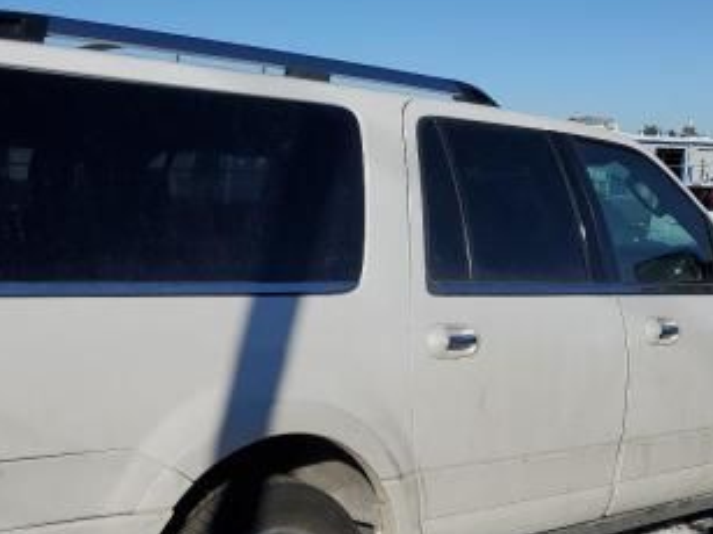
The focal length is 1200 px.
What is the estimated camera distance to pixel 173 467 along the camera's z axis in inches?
114

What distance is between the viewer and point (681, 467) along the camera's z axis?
462 centimetres

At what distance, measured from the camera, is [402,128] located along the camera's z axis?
3.72 meters

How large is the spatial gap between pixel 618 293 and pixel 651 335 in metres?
0.21

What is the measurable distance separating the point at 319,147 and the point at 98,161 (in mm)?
749

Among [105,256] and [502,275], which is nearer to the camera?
[105,256]

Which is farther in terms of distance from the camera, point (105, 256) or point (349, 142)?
point (349, 142)

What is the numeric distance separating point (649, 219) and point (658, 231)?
0.06 m

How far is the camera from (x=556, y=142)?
14.3 feet

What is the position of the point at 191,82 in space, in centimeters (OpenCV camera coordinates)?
(-45, -50, 325)

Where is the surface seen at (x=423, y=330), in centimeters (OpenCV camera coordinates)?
(19, 19, 355)

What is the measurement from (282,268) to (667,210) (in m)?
2.04

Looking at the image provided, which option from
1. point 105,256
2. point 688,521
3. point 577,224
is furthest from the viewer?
point 688,521

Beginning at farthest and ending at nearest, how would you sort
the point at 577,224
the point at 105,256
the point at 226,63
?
the point at 577,224
the point at 226,63
the point at 105,256

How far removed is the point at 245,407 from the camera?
307cm

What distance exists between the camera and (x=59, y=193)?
2848 mm

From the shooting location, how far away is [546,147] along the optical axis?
432 cm

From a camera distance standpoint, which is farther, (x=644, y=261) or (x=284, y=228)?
(x=644, y=261)

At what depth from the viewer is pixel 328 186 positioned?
346 cm

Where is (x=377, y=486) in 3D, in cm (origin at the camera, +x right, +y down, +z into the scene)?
(6, 64, 348)

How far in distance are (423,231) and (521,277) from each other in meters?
0.47

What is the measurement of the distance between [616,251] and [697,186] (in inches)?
669

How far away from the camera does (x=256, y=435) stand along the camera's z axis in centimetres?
309
